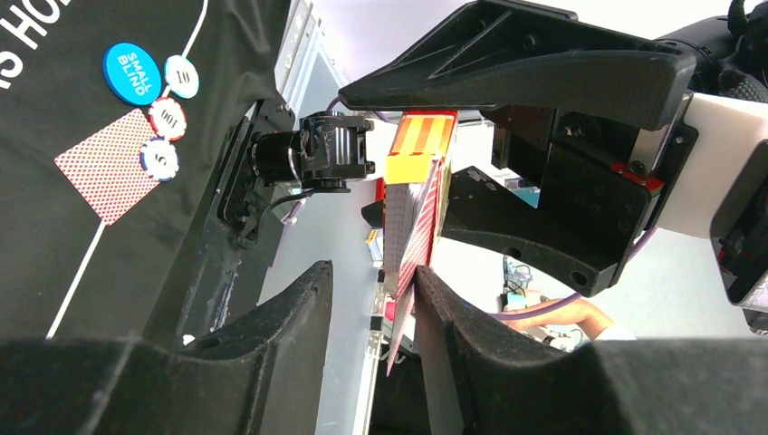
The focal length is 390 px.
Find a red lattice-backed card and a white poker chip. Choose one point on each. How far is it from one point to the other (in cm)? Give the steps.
Red lattice-backed card: pixel (100, 165), depth ≈ 30.7 cm
White poker chip: pixel (167, 112), depth ≈ 36.5 cm
Gap in the image plane ≈ 6.2 cm
Depth gap = 36.5 - 30.7 = 5.8 cm
Total distance = √(gap in the image plane² + depth gap²) = √(6.2² + 5.8²) = 8.5 cm
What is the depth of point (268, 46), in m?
0.486
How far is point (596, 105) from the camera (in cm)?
13.5
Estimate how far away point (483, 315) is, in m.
0.092
